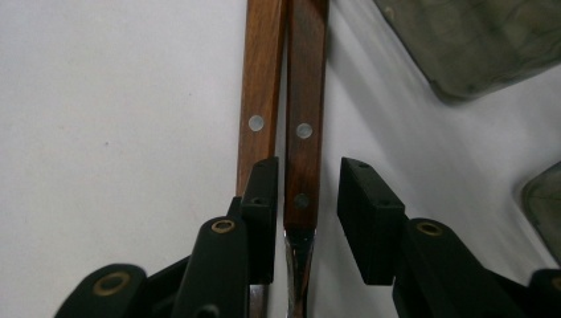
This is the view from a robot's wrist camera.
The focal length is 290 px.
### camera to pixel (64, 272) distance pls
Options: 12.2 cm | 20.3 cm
12.2 cm

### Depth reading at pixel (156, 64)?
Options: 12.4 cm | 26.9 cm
12.4 cm

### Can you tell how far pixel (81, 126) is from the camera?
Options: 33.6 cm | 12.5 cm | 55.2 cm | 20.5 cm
12.5 cm

